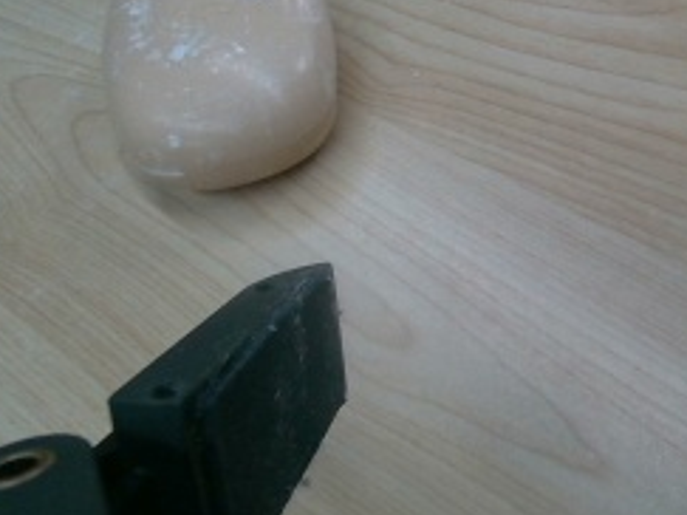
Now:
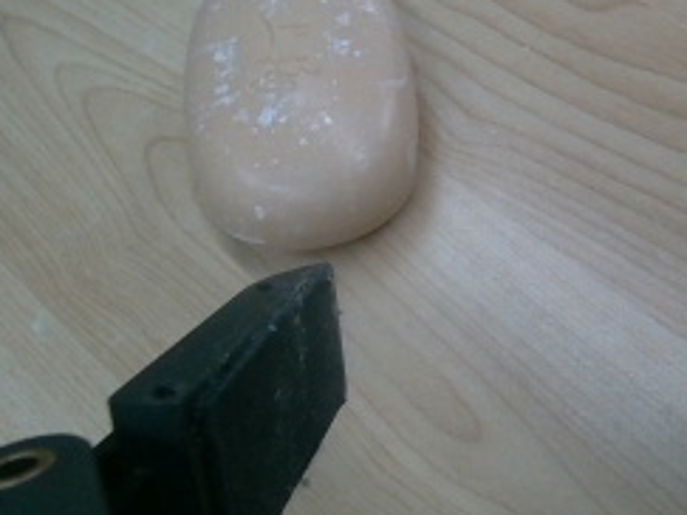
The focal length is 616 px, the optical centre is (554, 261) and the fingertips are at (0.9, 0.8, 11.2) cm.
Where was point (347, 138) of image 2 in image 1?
[259, 64]
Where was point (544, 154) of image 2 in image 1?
[466, 87]
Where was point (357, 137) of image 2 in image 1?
[269, 63]
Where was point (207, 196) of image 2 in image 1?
[124, 140]
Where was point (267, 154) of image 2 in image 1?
[179, 84]
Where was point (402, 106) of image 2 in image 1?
[317, 40]
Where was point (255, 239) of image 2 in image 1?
[173, 172]
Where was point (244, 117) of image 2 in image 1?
[157, 55]
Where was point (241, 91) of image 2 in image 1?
[154, 35]
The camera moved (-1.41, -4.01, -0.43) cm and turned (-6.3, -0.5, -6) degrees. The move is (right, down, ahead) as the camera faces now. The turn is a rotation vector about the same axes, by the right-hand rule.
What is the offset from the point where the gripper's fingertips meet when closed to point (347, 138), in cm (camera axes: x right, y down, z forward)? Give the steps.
Match in image 1: (259, 64)
Lens distortion: small
With the camera's turn undone = (259, 64) rotated by (6.3, 0.5, 6) degrees = (279, -44)
Parallax in y = -44 - 138 = -182 px
Pixels from centre = -44 - 261 = -305 px
Depth = (focal length * move down - pixels from centre * move ahead) / parallax = (616 * (-4.01) - (-305) * (-0.43)) / (-182) = (-2470.16 - 131.15) / (-182) = -2601.31 / (-182) = 14.3 cm
Right of the camera = (x - centre x) * depth / focal length = (347 - 554) * 14.3 / 616 = -4.8 cm
Down from the camera = (y - centre y) * depth / focal length = (138 - 261) * 14.3 / 616 = -2.9 cm
Offset = (right, down, depth) - fingertips = (-4.8, -2.9, 14.3) - (0.9, 0.8, 11.2) = (-5.7, -3.7, 3.1) cm
If I closed now, would that point be between the fingertips? no
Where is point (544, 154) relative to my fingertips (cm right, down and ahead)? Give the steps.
Match in image 1: (466, 87)
Lens distortion: small
With the camera's turn undone = (466, 87) rotated by (6.3, 0.5, 6) degrees = (491, 3)
Parallax in y = 3 - 154 = -151 px
Pixels from centre = 3 - 261 = -258 px
Depth = (focal length * move down - pixels from centre * move ahead) / parallax = (616 * (-4.01) - (-258) * (-0.43)) / (-151) = (-2470.16 - 110.94) / (-151) = -2581.1 / (-151) = 17.1 cm
Right of the camera = (x - centre x) * depth / focal length = (544 - 554) * 17.1 / 616 = -0.3 cm
Down from the camera = (y - centre y) * depth / focal length = (154 - 261) * 17.1 / 616 = -3.0 cm
Offset = (right, down, depth) - fingertips = (-0.3, -3.0, 17.1) - (0.9, 0.8, 11.2) = (-1.2, -3.8, 5.9) cm
If I closed now, would that point be between the fingertips? no
